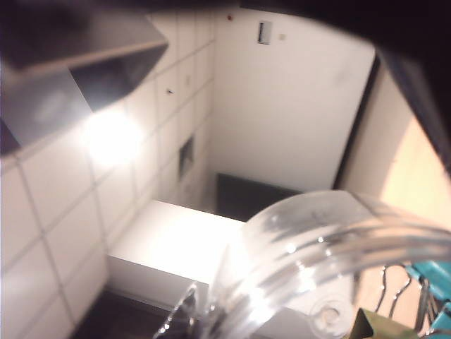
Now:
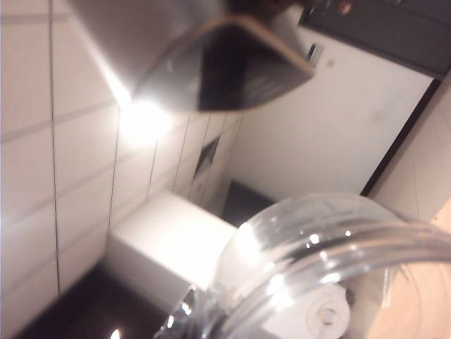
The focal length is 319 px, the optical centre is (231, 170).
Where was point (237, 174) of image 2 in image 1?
[221, 167]
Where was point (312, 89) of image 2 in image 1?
[272, 66]
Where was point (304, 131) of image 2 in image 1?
[275, 109]
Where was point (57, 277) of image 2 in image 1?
[67, 311]
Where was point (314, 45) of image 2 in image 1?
[262, 23]
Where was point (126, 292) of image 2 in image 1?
[140, 308]
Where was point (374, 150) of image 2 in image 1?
[345, 111]
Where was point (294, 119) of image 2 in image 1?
[262, 100]
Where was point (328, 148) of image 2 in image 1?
[302, 119]
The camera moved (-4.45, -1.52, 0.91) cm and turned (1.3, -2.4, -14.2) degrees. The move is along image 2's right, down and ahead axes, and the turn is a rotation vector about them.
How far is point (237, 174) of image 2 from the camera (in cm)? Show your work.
Match in image 1: (221, 167)
Lens distortion: small
Corrected for the turn = (221, 167) rotated by (-1.3, 2.4, 14.2) degrees = (234, 173)
Disparity in x = 234 - 237 = -3 px, too small to triangulate
Estimated depth ≈ 503.9 cm
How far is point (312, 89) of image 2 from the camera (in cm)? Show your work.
Match in image 1: (272, 66)
Lens distortion: small
Corrected for the turn = (272, 66) rotated by (-1.3, 2.4, 14.2) degrees = (309, 88)
Disparity in x = 309 - 312 = -3 px, too small to triangulate
Estimated depth ≈ 429.3 cm
